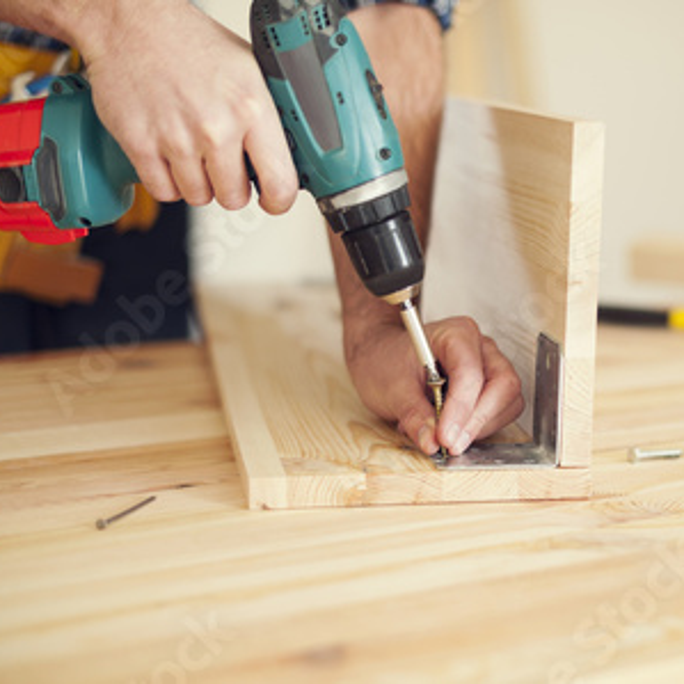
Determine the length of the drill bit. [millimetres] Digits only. 97
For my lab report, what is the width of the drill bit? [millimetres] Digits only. 8
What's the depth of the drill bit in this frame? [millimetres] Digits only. 870
